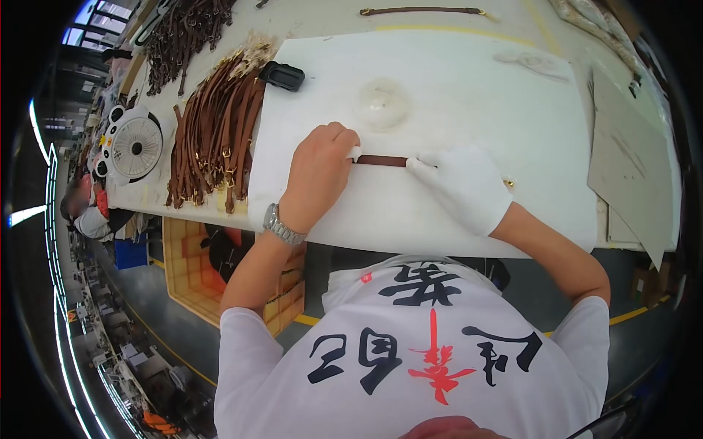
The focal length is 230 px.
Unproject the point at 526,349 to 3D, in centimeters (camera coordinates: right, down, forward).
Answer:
(18.3, 13.9, 15.7)

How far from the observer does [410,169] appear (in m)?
0.338

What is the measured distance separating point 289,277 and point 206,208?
0.658 meters

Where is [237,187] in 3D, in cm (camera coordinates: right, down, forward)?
(-25.2, -6.8, 42.4)

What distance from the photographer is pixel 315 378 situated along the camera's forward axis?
0.186 meters

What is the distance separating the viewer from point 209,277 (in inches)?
53.28

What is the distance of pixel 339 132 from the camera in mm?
303

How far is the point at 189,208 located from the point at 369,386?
23.53 inches

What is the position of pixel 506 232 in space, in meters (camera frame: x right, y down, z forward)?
(0.209, 0.018, 0.261)

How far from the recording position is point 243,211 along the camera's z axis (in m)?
0.430

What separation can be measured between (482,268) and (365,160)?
0.305 m

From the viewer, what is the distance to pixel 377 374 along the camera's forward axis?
0.571 ft

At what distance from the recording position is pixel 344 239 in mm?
395

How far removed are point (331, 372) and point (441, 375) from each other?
110mm

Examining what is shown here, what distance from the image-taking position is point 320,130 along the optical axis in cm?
30.6

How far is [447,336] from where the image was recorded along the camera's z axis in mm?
206

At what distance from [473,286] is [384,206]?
18.9 centimetres
